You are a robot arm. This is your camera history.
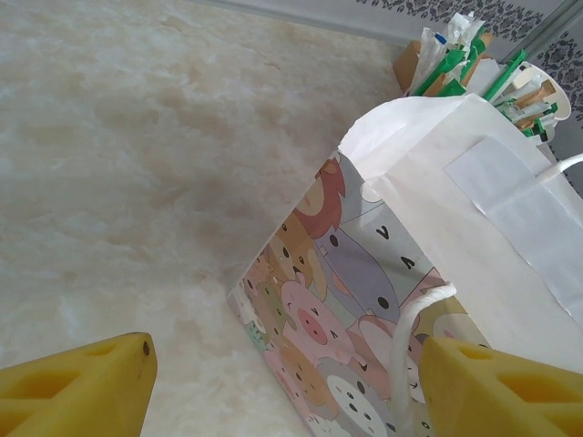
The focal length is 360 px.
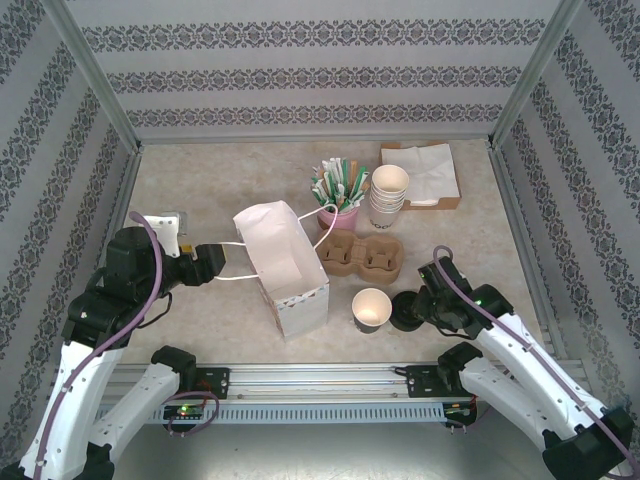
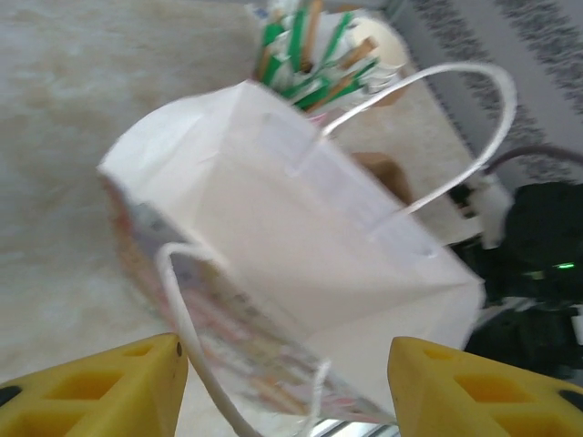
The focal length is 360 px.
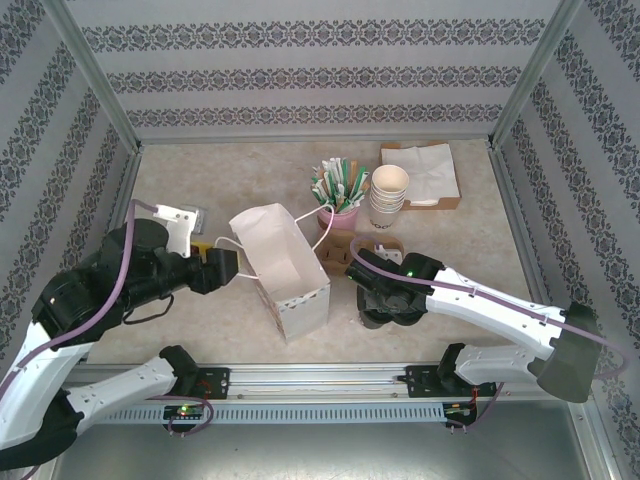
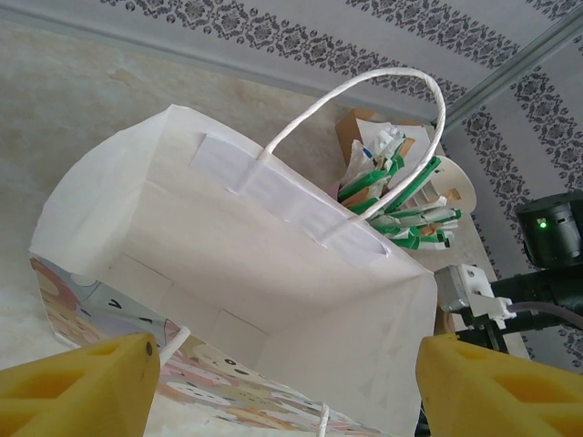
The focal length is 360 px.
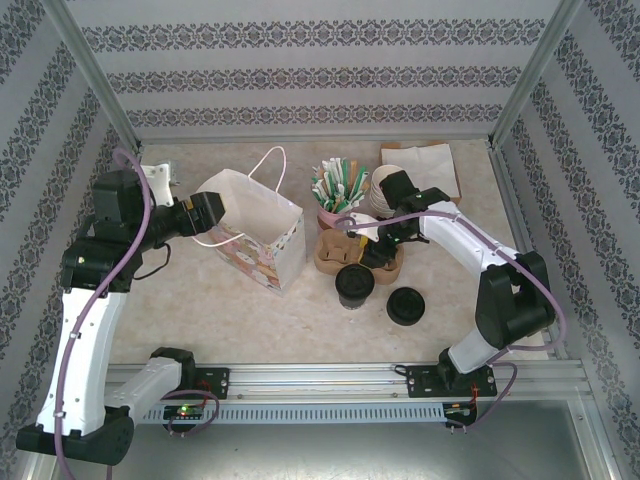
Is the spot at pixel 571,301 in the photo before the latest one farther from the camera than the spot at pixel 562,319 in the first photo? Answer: Yes
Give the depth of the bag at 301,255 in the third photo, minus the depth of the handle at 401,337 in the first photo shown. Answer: 23.2 centimetres
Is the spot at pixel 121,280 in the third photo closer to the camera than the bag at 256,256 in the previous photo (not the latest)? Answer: No
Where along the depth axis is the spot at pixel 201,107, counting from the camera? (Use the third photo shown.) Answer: 23.3 centimetres
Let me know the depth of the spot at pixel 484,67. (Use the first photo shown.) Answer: 67.5 centimetres
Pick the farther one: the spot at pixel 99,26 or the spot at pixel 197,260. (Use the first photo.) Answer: The spot at pixel 99,26
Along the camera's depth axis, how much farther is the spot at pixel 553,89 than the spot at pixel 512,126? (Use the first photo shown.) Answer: 13.8 centimetres
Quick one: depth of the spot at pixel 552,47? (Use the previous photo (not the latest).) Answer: 74.5 centimetres
